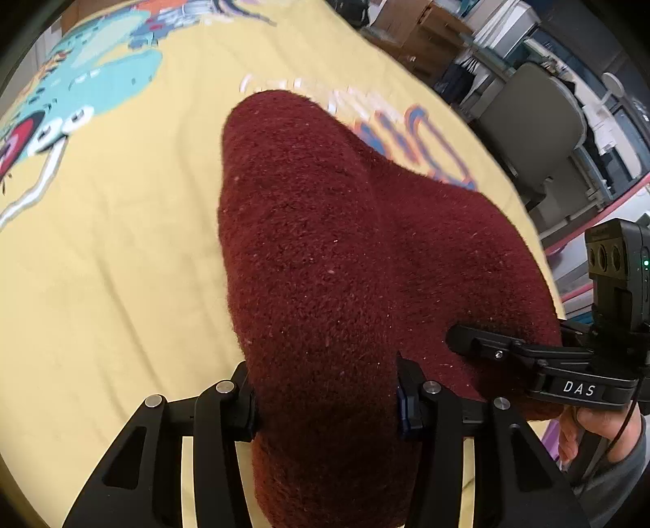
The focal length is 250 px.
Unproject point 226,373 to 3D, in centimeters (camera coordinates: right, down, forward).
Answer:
(-7.1, 7.0, 15.6)

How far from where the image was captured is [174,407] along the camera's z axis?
6.0 centimetres

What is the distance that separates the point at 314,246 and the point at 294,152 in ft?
0.120

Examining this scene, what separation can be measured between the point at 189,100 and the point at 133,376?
1.057 ft

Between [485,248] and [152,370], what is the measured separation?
0.242 metres

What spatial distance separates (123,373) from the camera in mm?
126

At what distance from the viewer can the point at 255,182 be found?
0.252 ft

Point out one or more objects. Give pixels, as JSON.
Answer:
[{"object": "grey office chair", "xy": [532, 134]}]

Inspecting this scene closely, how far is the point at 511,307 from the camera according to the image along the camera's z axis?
126 mm

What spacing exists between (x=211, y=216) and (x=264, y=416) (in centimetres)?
17.5

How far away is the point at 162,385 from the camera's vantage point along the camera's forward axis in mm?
135

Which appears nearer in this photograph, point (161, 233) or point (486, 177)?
point (161, 233)

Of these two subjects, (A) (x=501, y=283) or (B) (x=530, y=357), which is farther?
(A) (x=501, y=283)

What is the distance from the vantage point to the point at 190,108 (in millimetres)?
227

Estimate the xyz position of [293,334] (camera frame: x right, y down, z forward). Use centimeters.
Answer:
(-0.9, 1.6, 6.5)

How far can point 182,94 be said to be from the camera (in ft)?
0.767

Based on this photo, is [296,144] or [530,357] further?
[530,357]

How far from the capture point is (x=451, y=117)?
469mm
